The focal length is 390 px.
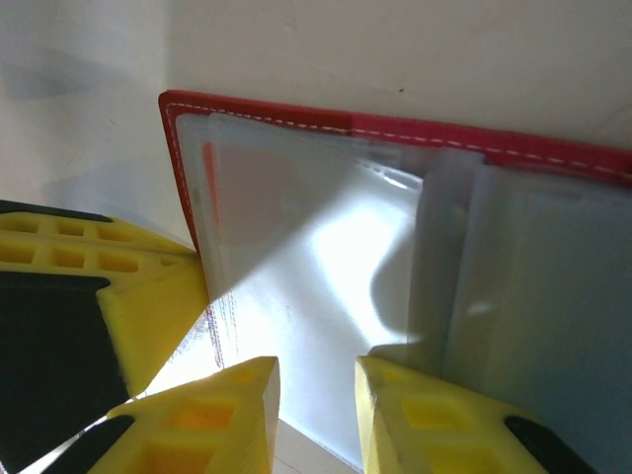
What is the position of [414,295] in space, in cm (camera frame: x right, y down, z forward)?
(2.0, 1.2, 7.6)

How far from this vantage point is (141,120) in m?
0.117

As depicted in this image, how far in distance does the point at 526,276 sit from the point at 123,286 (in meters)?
0.087

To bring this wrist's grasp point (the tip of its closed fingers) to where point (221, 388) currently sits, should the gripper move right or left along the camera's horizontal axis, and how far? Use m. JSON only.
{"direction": "left", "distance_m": 0.019}

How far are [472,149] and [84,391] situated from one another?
10.4 cm

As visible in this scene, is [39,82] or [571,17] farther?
[39,82]

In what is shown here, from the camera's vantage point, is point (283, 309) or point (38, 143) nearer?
point (283, 309)

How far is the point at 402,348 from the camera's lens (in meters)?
0.084

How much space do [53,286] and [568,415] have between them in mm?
106

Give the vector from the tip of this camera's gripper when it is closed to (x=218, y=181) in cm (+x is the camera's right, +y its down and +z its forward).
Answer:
(-2.6, -4.8, 0.5)

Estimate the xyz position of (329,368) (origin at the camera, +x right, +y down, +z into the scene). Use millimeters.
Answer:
(4, 35, 103)

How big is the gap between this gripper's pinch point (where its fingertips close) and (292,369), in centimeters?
2.3

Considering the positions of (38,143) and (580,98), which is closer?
(580,98)

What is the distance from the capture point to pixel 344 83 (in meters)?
0.071

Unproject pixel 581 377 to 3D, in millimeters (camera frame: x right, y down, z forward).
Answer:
(44, 23, 63)

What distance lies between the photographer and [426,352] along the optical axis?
8.1 centimetres

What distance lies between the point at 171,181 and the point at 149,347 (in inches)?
1.96

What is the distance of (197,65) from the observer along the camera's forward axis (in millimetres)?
93

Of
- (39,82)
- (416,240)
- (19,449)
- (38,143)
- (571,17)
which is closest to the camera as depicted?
(571,17)

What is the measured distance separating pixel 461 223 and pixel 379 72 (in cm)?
2.9

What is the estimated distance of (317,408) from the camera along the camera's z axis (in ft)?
0.379

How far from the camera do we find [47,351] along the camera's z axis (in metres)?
0.088

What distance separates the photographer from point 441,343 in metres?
0.078

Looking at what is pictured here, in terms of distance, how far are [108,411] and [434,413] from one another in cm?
8.4

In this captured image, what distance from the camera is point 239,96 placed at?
3.48 inches

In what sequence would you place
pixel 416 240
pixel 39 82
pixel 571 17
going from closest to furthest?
pixel 571 17
pixel 416 240
pixel 39 82

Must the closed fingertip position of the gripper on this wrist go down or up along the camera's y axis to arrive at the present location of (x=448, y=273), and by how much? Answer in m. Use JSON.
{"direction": "up", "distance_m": 0.027}
